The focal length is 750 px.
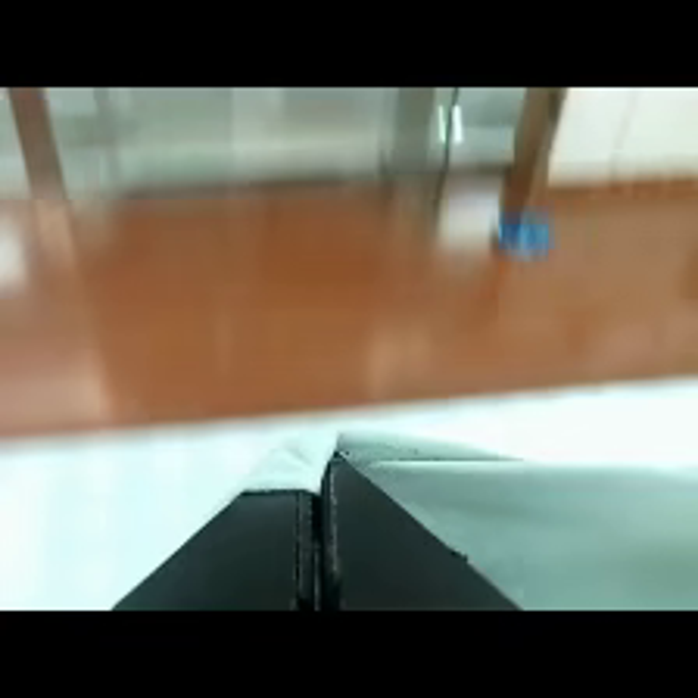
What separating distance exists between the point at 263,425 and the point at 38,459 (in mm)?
253

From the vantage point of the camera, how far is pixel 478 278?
1.129m

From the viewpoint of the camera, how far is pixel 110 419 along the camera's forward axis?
88.2 cm

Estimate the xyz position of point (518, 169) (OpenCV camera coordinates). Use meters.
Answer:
(0.349, -0.346, 1.352)

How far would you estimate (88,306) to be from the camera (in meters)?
1.030

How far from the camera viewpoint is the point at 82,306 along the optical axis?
3.376ft

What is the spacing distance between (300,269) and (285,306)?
9.4 centimetres

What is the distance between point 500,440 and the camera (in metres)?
0.892

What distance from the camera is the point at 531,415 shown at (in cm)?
92.6

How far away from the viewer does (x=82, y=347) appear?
96.9 centimetres

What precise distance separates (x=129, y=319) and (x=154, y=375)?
4.66 inches

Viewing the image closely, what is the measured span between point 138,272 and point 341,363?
0.343m

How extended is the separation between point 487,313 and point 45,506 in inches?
25.09

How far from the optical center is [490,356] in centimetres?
100.2

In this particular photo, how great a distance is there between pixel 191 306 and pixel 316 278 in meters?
0.191

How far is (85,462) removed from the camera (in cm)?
83.2

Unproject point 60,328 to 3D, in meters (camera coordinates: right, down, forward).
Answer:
(-0.351, -0.043, 0.993)

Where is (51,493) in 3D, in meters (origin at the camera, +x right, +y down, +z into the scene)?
(-0.292, 0.142, 0.798)
